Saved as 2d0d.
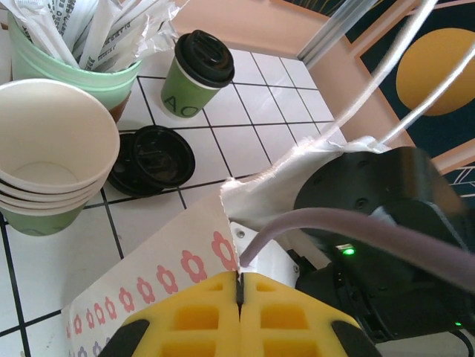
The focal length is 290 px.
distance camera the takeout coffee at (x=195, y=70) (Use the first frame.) 37.7 cm
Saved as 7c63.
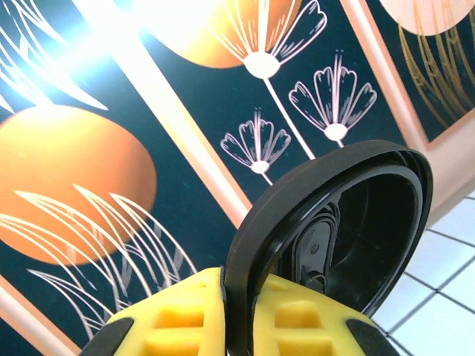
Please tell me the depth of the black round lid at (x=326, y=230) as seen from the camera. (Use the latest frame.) 10.8 cm
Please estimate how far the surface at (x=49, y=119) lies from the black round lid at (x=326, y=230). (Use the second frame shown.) 41.9 cm
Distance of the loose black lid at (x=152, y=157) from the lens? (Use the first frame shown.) 38.7 cm
